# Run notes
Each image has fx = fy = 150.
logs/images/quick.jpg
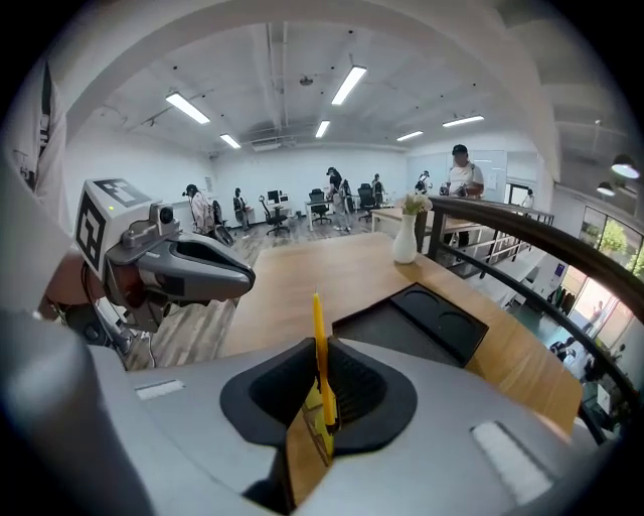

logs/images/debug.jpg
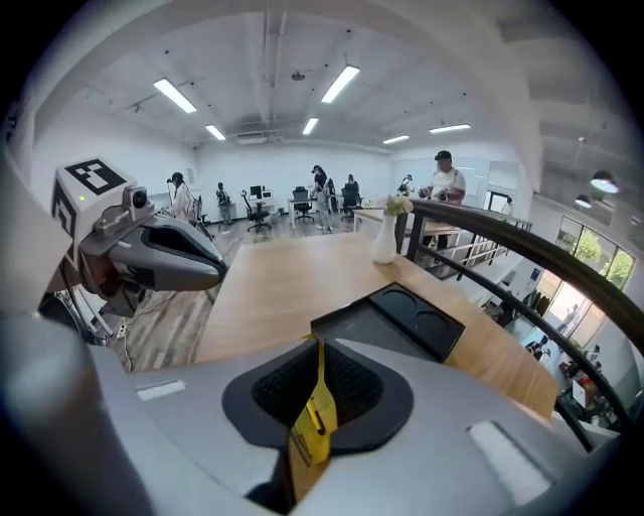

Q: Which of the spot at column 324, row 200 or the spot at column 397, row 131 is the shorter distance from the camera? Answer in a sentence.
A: The closer one is the spot at column 324, row 200.
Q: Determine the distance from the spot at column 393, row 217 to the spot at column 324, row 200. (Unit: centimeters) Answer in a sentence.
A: That's roughly 333.4cm.
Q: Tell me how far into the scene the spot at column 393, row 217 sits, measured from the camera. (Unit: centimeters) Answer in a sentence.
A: I'd estimate 55.9cm.
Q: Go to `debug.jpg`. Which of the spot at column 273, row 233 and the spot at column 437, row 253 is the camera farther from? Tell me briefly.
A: Probably the spot at column 273, row 233.
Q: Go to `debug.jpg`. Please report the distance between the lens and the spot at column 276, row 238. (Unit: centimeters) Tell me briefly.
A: Depth: 351.2cm.
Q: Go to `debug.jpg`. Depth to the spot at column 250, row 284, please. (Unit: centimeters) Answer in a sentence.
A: It's roughly 52.7cm from the lens.
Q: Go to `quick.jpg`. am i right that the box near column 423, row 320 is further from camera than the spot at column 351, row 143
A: Nope
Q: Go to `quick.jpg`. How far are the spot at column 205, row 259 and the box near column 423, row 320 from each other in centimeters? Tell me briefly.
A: About 36.9cm, straight-line.
